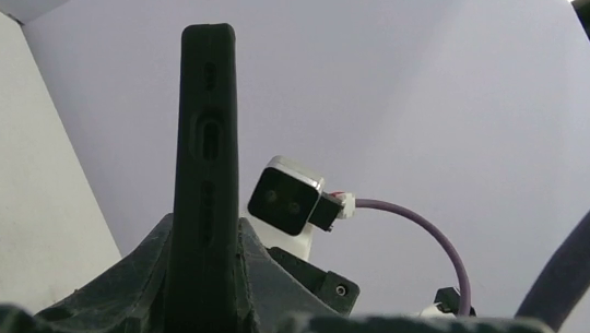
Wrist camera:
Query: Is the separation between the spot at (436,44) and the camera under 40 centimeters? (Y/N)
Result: N
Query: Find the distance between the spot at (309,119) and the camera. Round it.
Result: 86 centimeters
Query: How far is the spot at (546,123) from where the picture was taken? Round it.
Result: 90 centimeters
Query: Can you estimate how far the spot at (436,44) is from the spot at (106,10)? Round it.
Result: 61 centimeters
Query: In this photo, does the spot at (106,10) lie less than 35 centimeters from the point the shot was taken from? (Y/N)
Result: N
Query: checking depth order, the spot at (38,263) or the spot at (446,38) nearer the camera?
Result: the spot at (38,263)
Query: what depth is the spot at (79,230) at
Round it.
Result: 65 centimeters
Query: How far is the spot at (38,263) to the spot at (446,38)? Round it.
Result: 76 centimeters
